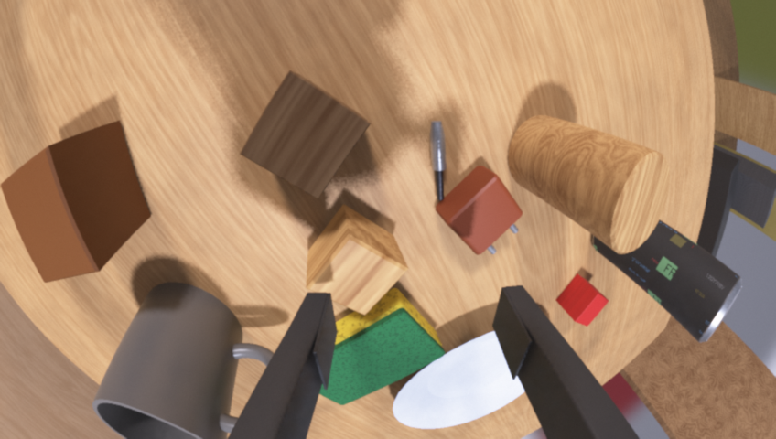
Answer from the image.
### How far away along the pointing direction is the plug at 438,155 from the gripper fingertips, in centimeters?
6.1

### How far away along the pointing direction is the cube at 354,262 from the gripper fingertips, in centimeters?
2.7

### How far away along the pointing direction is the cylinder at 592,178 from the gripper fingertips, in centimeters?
1.4

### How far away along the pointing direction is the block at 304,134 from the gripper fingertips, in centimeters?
2.0

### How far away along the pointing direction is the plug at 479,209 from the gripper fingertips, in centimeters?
5.2

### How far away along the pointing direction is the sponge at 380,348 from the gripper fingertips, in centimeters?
4.1

